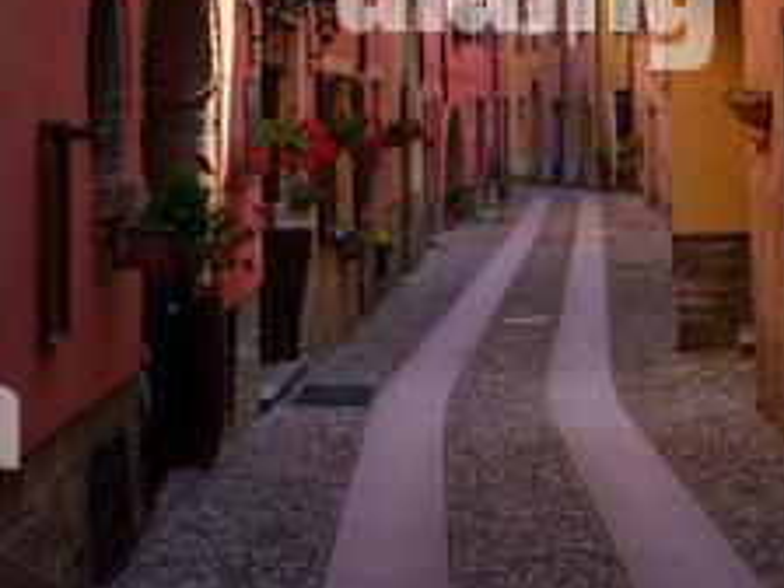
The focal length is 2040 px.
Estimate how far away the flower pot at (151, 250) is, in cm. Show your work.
Edge pixels: (116, 250), (178, 250)
True size ≈ 26.6 cm
Apparent size = 178 − 116 = 62 px
Distance from the camera = focal length × true size ÷ apparent size = 2040 × 26.6 ÷ 62 = 875.2 cm
